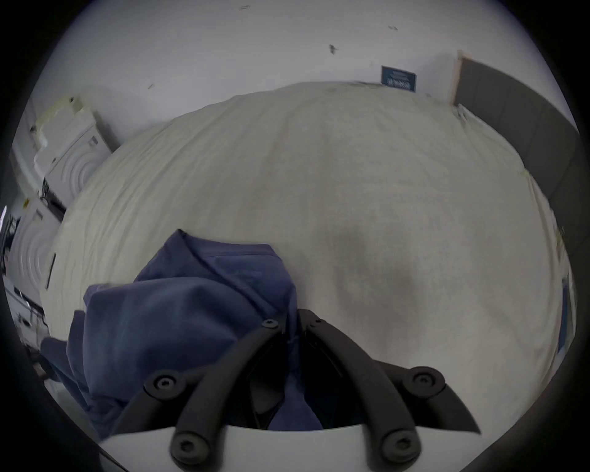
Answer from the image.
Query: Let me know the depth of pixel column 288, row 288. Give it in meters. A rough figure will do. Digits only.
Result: 0.12
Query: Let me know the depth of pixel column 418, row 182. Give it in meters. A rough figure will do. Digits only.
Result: 0.17
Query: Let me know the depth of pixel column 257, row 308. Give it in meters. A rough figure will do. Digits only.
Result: 0.12
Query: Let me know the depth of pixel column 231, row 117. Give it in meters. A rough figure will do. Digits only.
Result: 0.35
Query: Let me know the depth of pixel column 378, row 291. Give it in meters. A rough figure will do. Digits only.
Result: 0.12
